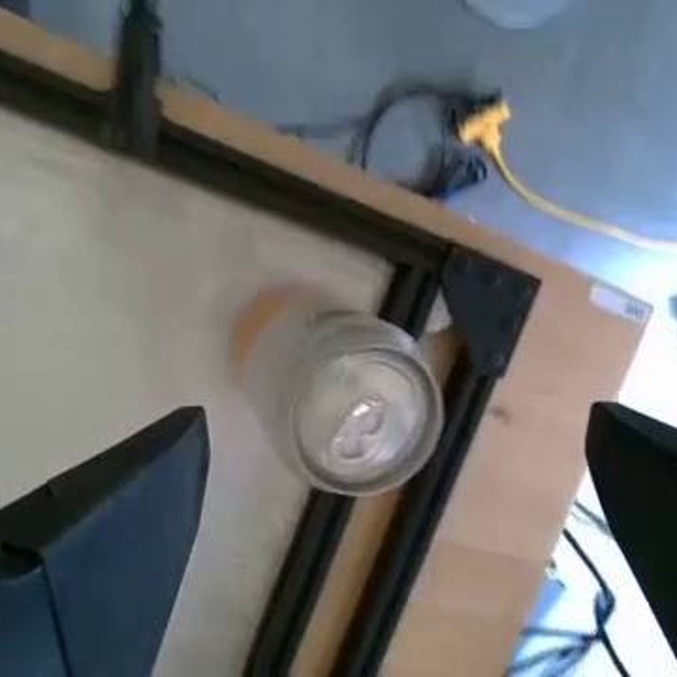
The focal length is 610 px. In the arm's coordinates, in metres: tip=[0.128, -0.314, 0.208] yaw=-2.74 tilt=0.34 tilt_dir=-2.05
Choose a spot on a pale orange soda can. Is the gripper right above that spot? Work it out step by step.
Pale orange soda can: at (352, 399)
Where the gripper would land: (300, 350)
Offset right in the picture ≈ 0.015 m
Offset up in the picture ≈ -0.016 m
Picture right, in the arm's axes = (cos(yaw), sin(yaw)) = (cos(-2.74), sin(-2.74)) = (-0.920, -0.391)
Picture up, in the arm's axes = (-sin(yaw), cos(yaw)) = (0.391, -0.920)
Move = offset right * picture right + offset up * picture up = 0.015 * (-0.920, -0.391) + (-0.016) * (0.391, -0.920) = (-0.020, 0.009) m
Target = tip + move = (0.128, -0.314) + (-0.020, 0.009) = (0.108, -0.305) m
Distance to move = sqrt((-0.020)^2 + 0.009^2) = 0.022 m
Lined up (within 0.02 m)? 0.022 >= 0.02, so no
